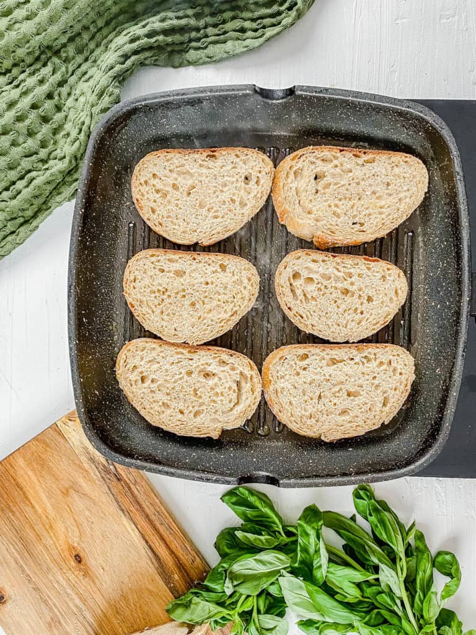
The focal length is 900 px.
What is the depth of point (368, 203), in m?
0.637
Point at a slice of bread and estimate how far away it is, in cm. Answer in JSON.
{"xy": [346, 193], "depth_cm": 63.6}
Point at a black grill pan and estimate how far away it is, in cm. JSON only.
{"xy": [265, 247], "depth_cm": 66.8}
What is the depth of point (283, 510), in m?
0.698
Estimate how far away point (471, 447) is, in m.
0.674
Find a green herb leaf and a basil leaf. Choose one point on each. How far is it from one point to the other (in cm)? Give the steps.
Green herb leaf: at (315, 601), depth ≈ 64.4 cm
Basil leaf: at (422, 573), depth ≈ 65.6 cm
Offset across the image ≈ 8.0 cm
Depth offset = 65.6 - 64.4 = 1.2 cm
Straight-line distance = sqrt(offset across the image^2 + depth offset^2) = sqrt(8.0^2 + 1.2^2) = 8.1 cm
